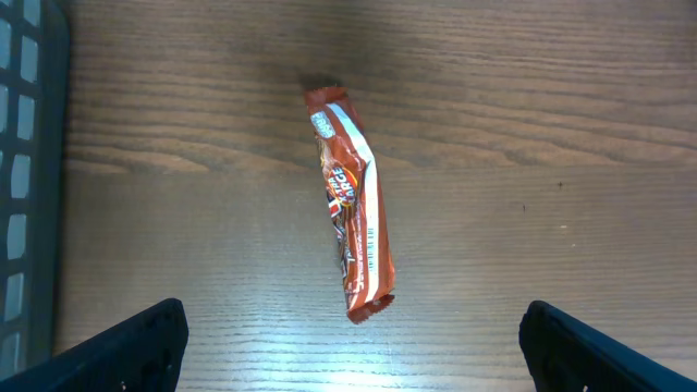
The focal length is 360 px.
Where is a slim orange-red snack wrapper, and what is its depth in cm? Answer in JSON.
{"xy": [346, 158], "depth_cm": 25.8}
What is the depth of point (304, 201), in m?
0.28
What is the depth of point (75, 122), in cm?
26.5
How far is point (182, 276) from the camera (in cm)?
26.9
